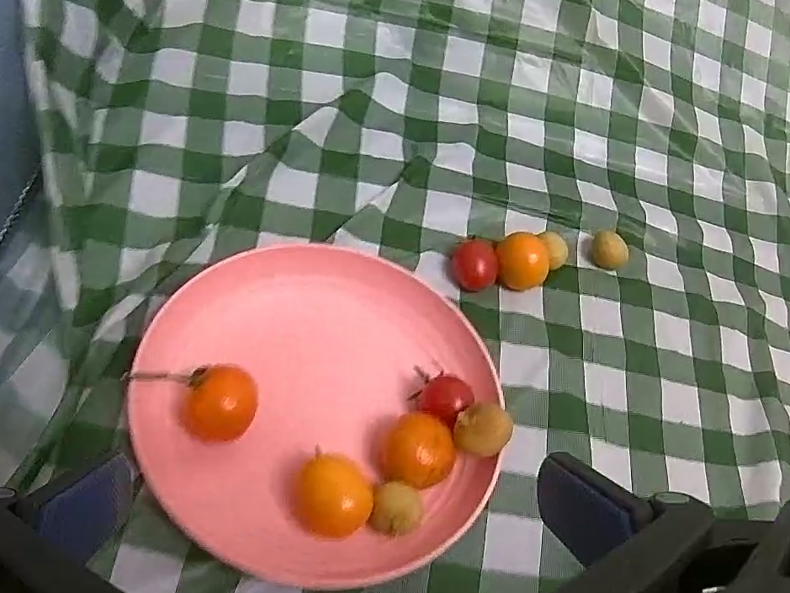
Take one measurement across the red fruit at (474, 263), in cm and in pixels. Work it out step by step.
Actual span ≈ 3.5 cm
Endpoints: (474, 238), (474, 291)
Apparent span = 291 − 238 = 53 px
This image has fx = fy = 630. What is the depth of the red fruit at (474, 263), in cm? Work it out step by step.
Distance from the camera = focal length × actual span ÷ apparent span = 630 × 3.5 ÷ 53 = 41.6 cm
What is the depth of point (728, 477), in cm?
34.6
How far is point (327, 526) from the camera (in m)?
0.28
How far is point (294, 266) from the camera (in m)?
0.37
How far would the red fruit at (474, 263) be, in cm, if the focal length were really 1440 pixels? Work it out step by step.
Distance from the camera = focal length × actual span ÷ apparent span = 1440 × 3.5 ÷ 53 = 95.1 cm
